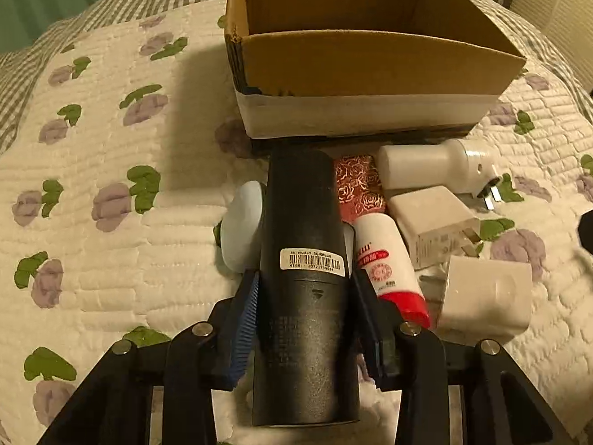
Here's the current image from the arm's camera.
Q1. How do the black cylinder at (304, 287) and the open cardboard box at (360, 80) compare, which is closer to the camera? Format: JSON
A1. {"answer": "black cylinder"}

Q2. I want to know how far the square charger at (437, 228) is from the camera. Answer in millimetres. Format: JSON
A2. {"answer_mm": 149}

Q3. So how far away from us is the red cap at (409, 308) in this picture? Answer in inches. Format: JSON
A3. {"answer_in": 4.3}

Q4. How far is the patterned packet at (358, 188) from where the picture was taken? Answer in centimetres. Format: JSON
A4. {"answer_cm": 19.3}

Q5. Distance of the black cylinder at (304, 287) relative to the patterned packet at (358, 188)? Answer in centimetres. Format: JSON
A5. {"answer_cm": 10.8}

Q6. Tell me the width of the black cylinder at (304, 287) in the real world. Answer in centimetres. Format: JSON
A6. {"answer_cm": 3.6}

